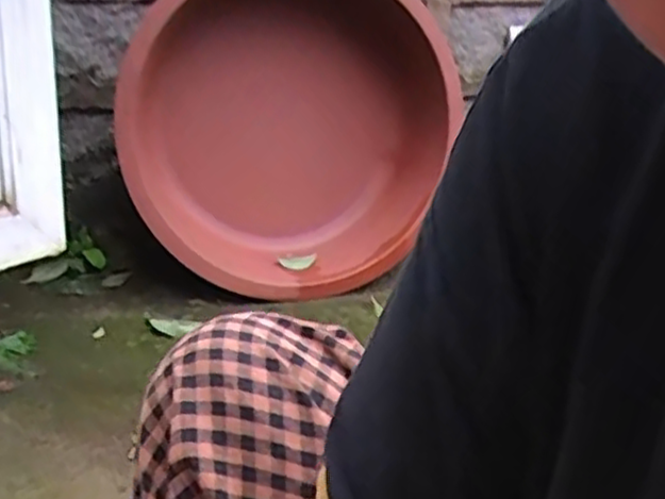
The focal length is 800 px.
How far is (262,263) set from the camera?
5.743ft

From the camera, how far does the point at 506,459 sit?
0.27m

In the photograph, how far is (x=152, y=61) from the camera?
1.51m

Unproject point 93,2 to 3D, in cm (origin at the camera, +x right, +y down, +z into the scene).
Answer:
(-49.3, -50.8, 162.8)

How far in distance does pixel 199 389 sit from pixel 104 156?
1423mm

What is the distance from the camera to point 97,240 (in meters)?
1.79

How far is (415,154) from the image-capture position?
73.80 inches

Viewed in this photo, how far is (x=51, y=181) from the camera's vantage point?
1343 mm

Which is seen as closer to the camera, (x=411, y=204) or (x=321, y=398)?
(x=321, y=398)

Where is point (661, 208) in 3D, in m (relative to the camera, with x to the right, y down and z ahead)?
(0.092, -0.012, 0.223)

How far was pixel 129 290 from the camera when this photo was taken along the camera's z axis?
182.0 centimetres

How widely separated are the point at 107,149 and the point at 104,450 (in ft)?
2.80

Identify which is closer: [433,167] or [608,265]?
[608,265]

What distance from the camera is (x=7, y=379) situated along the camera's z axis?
1395 mm

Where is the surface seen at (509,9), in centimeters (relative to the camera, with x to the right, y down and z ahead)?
(45.1, -61.4, 202.4)

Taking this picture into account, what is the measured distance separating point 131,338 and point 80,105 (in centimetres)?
50.1

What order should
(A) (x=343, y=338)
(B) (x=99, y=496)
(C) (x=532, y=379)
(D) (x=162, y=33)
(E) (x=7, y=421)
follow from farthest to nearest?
(D) (x=162, y=33) → (E) (x=7, y=421) → (B) (x=99, y=496) → (A) (x=343, y=338) → (C) (x=532, y=379)

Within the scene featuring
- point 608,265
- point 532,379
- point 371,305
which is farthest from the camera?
point 371,305

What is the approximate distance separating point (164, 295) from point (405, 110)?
2.291 feet

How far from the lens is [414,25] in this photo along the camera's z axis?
1841mm

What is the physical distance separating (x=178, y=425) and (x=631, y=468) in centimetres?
27.6

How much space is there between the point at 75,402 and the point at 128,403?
89 millimetres

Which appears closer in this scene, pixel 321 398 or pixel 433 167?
pixel 321 398
